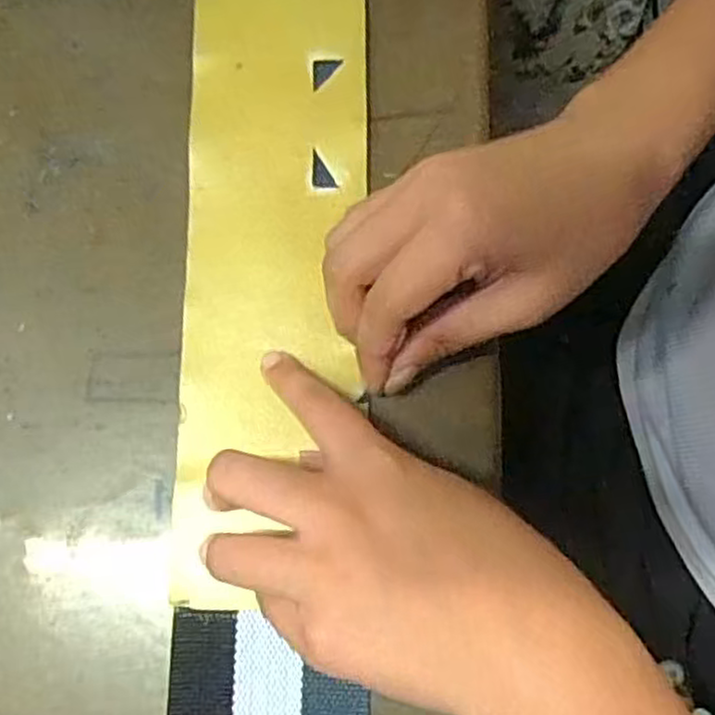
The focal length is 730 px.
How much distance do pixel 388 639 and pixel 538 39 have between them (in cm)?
66.9

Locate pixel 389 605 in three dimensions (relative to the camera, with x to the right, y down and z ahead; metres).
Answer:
(0.009, 0.070, 0.205)

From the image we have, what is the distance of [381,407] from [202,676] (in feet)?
0.41

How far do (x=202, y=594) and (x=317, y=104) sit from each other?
0.21 m

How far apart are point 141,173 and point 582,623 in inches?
9.83

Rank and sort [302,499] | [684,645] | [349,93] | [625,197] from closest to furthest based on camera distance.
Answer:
1. [302,499]
2. [625,197]
3. [349,93]
4. [684,645]

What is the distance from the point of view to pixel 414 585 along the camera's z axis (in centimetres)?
20.7

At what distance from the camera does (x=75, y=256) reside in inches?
12.17

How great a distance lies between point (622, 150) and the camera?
0.25 metres

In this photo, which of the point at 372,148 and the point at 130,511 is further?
the point at 372,148

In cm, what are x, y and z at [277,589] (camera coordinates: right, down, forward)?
(-2.4, 7.0, 21.8)

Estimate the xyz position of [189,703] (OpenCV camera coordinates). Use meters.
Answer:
(-0.063, 0.130, 0.267)

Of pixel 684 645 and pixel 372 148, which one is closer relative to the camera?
pixel 372 148

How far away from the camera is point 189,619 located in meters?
0.27

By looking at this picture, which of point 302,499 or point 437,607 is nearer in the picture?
point 437,607

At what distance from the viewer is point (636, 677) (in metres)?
0.20

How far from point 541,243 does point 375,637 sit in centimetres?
13.4

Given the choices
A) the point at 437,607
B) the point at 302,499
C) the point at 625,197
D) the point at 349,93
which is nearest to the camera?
the point at 437,607

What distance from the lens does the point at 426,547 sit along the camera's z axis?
0.21 metres

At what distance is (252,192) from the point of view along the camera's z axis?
31.2 centimetres

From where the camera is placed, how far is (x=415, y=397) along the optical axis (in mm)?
295

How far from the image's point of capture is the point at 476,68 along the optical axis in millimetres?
335

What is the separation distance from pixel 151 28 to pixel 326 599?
0.888ft
